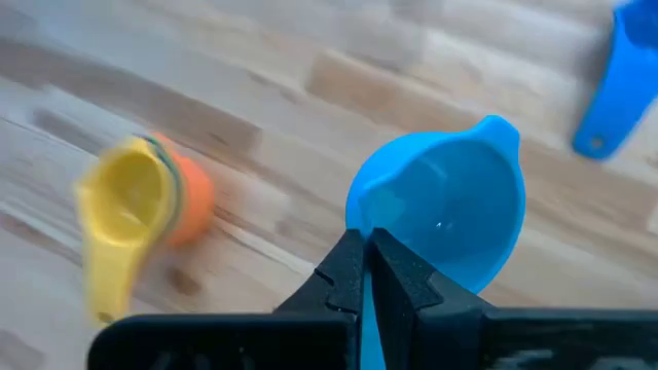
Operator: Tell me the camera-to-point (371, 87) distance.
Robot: 28.7 cm
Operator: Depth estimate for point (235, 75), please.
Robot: 30.8 cm
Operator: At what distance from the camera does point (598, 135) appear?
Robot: 25.0 cm
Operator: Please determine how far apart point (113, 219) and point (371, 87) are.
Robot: 23.1 cm
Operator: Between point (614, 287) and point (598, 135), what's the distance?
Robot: 11.4 cm
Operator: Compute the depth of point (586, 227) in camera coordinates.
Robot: 25.1 cm
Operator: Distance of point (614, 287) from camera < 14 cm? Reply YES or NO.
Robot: NO
